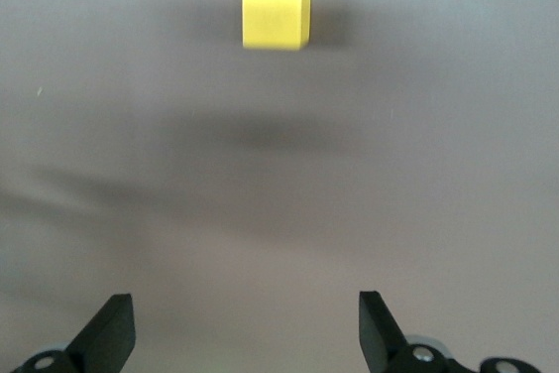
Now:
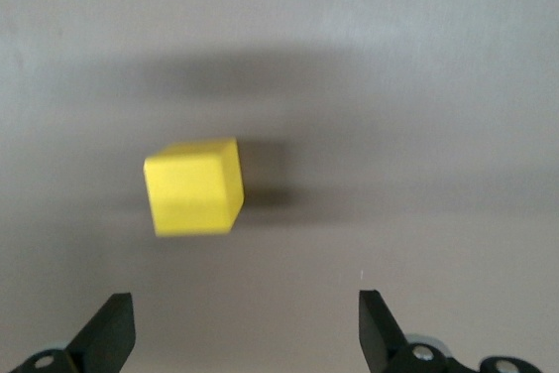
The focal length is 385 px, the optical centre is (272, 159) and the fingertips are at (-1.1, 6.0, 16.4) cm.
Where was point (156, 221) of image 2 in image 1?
[244, 34]
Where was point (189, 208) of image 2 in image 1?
[272, 26]
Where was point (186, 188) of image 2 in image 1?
[272, 10]
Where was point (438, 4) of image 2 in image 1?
out of view
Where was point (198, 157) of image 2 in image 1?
out of view
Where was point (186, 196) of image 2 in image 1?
[271, 16]
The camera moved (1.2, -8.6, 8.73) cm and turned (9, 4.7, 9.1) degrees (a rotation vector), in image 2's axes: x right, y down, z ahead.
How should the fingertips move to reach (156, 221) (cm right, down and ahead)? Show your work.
Same point in image 1: (244, 34)
Lens distortion: small
Without the rotation = (244, 34) rotated by (-9, -4.7, -9.1) degrees = (199, 105)
Shift in y = 105 - 221 = -116 px
Pixels from centre = 105 - 159 = -54 px
Depth = (focal length * move down - pixels from centre * move ahead) / shift = (385 * (-8.6) - (-54) * 8.73) / (-116) = (-3311 - (-471.42)) / (-116) = -2839.58 / (-116) = 24.5 cm
Right of the camera = (x - centre x) * depth / focal length = (156 - 272) * 24.5 / 385 = -7.4 cm
Down from the camera = (y - centre y) * depth / focal length = (221 - 159) * 24.5 / 385 = 3.9 cm
Offset = (right, down, depth) - fingertips = (-7.4, 3.9, 24.5) - (-1.1, 6.0, 16.4) = (-6.3, -2.1, 8.1) cm
Between the fingers? no
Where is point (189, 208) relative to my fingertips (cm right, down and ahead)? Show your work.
Same point in image 1: (272, 26)
Lens distortion: small
Without the rotation = (272, 26) rotated by (-9, -4.7, -9.1) degrees = (225, 94)
Shift in y = 94 - 208 = -114 px
Pixels from centre = 94 - 159 = -65 px
Depth = (focal length * move down - pixels from centre * move ahead) / shift = (385 * (-8.6) - (-65) * 8.73) / (-114) = (-3311 - (-567.45)) / (-114) = -2743.55 / (-114) = 24.1 cm
Right of the camera = (x - centre x) * depth / focal length = (189 - 272) * 24.1 / 385 = -5.2 cm
Down from the camera = (y - centre y) * depth / focal length = (208 - 159) * 24.1 / 385 = 3.1 cm
Offset = (right, down, depth) - fingertips = (-5.2, 3.1, 24.1) - (-1.1, 6.0, 16.4) = (-4.1, -2.9, 7.7) cm
Between the fingers? no
